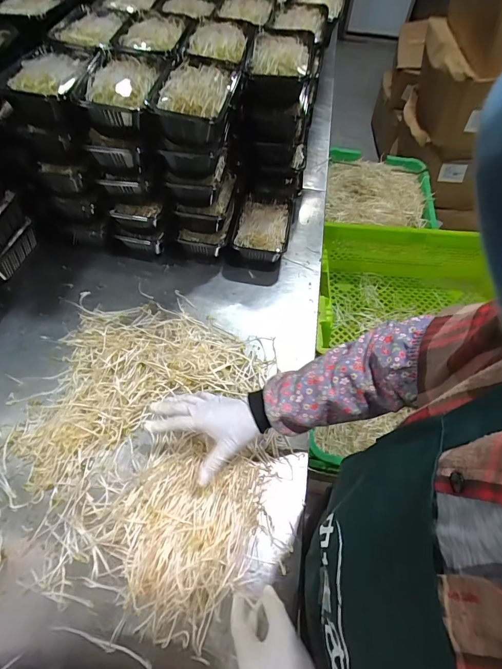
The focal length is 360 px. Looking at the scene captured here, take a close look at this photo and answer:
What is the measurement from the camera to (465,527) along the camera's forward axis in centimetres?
23.7

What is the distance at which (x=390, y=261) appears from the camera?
1.11 meters

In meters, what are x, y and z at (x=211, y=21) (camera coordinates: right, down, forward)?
(-0.079, -0.628, 0.726)

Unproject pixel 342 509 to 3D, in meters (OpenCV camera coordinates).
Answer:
(0.088, 0.168, 0.348)

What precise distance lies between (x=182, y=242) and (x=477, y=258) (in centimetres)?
88.2

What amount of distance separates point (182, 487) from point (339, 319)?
2.209ft

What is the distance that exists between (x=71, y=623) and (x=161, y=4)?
1130 mm

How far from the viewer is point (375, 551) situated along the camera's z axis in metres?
0.28

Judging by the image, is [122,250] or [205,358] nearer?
[205,358]

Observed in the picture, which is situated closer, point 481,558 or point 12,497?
point 481,558

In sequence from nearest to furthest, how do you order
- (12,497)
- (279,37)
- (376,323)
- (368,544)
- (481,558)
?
(481,558) → (368,544) → (12,497) → (279,37) → (376,323)

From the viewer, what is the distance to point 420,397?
1.224 ft

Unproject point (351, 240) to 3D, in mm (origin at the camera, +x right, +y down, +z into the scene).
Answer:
(292, -272, 1049)

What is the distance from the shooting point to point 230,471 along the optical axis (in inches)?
22.23

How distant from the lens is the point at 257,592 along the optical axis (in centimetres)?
50.0

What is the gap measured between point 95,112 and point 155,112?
104 mm

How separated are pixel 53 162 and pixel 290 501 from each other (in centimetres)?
73.0

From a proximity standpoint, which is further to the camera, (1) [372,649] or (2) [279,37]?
(2) [279,37]

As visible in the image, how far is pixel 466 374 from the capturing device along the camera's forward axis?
0.32m

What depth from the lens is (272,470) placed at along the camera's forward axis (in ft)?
1.92

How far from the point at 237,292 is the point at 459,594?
24.90 inches

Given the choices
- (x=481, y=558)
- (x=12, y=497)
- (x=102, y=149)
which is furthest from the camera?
(x=102, y=149)

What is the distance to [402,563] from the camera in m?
0.26
